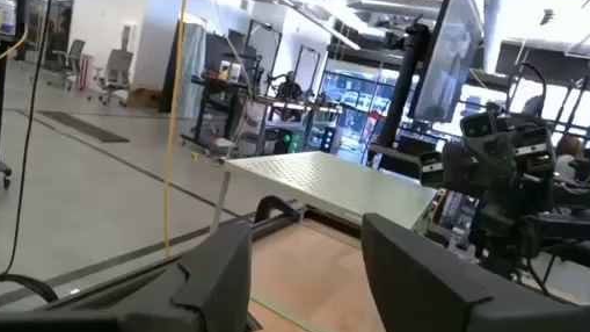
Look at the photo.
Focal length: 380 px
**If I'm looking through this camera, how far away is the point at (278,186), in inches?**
17.3 in

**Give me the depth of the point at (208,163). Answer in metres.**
4.408 m

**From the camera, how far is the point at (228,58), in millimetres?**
4532 mm

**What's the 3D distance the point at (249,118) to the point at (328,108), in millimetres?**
1014 mm

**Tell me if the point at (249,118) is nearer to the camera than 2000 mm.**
No

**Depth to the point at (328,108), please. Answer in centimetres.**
483.8 cm

